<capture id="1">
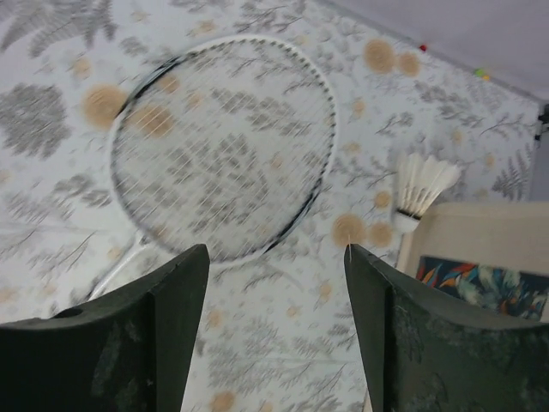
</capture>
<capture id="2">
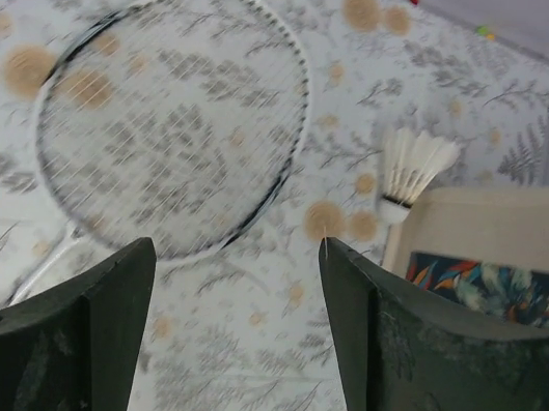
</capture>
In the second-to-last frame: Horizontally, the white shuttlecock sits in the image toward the right.
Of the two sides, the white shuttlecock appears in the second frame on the right.
